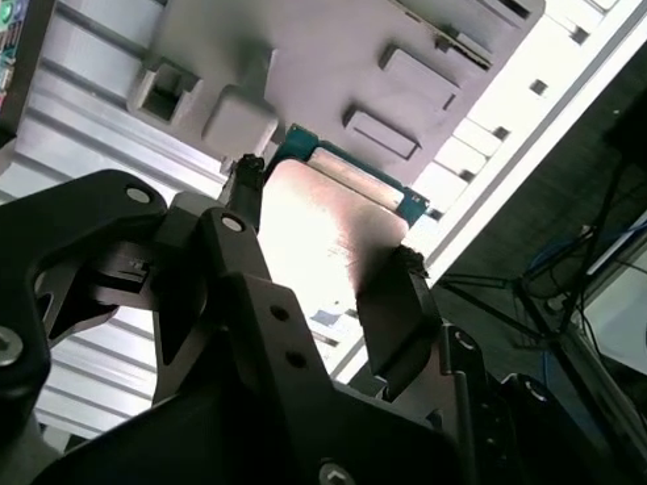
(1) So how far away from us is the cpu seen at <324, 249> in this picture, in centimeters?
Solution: Roughly 14.9 cm
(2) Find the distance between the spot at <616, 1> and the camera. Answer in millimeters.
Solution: Roughly 366 mm
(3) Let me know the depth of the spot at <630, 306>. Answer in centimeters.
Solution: Roughly 141.0 cm
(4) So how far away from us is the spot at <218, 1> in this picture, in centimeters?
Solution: Roughly 34.2 cm
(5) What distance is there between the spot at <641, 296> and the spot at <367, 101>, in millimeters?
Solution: Roughly 1303 mm
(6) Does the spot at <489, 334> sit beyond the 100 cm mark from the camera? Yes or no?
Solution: Yes
